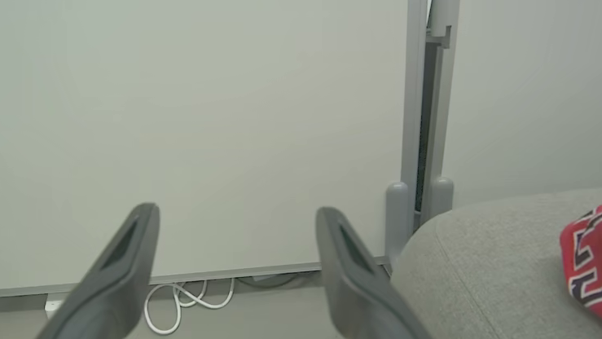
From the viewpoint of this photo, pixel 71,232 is 29 inches away.
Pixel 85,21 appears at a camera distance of 23 inches.
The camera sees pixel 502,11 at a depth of 26 inches.
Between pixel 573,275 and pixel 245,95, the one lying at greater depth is pixel 245,95.
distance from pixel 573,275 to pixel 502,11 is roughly 19 inches
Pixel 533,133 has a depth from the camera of 29 inches.
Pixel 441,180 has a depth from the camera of 30 inches.
